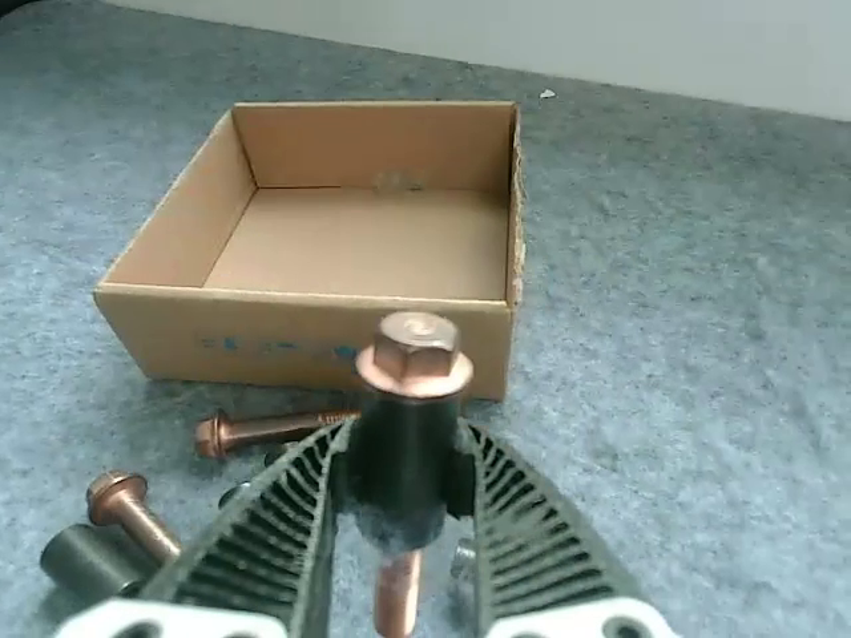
### Would a ruler show the open brown cardboard box as wider than 10 inches?
a: No
b: Yes
a

### Which is nearer in depth, the open brown cardboard box or the short black cylindrical sleeve?
a: the short black cylindrical sleeve
b: the open brown cardboard box
a

### How much distance separates the camera from the copper-coloured hex-headed bolt?
a: 4.0 inches
b: 2.5 inches
a

